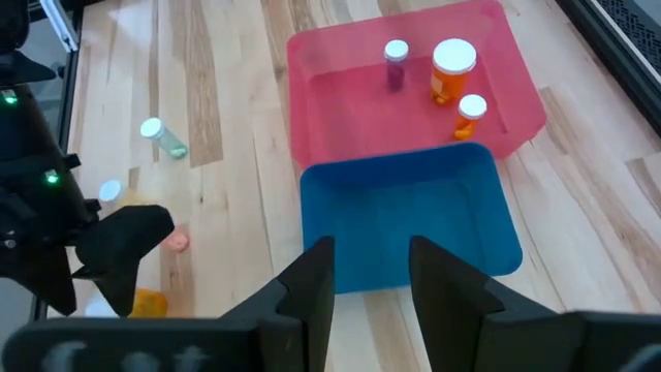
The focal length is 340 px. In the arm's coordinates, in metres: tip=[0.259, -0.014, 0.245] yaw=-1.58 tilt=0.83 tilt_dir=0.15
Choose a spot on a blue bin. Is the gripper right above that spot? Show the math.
Blue bin: at (414, 216)
Going straight down, the gripper lands at: (387, 321)
Error right in the picture ≈ 0.036 m
Error up in the picture ≈ 0.108 m
Picture right, in the arm's axes = (cos(yaw), sin(yaw)) = (cos(-1.58), sin(-1.58)) = (-0.009, -1.000)
Picture up, in the arm's axes = (-sin(yaw), cos(yaw)) = (1.000, -0.009)
Move = error right × picture right + error up × picture up = 0.036 × (-0.009, -1.000) + 0.108 × (1.000, -0.009) = (0.108, -0.037) m
New position = tip + move = (0.259, -0.014) + (0.108, -0.037) = (0.367, -0.051) m
Distance to move = √(0.108² + (-0.037)²) = 0.114 m
Lined up (within 0.02 m)? 0.114 ≥ 0.02, so no
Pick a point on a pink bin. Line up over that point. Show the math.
Pink bin: at (341, 114)
Going straight down, the gripper lands at: (387, 321)
Error right in the picture ≈ -0.045 m
Error up in the picture ≈ 0.260 m
Picture right, in the arm's axes = (cos(yaw), sin(yaw)) = (cos(-1.58), sin(-1.58)) = (-0.009, -1.000)
Picture up, in the arm's axes = (-sin(yaw), cos(yaw)) = (1.000, -0.009)
Move = error right × picture right + error up × picture up = -0.045 × (-0.009, -1.000) + 0.260 × (1.000, -0.009) = (0.260, 0.043) m
New position = tip + move = (0.259, -0.014) + (0.260, 0.043) = (0.519, 0.029) m
Distance to move = √(0.260² + 0.043²) = 0.264 m
Already lined up (within 0.02 m)? 0.264 ≥ 0.02, so no
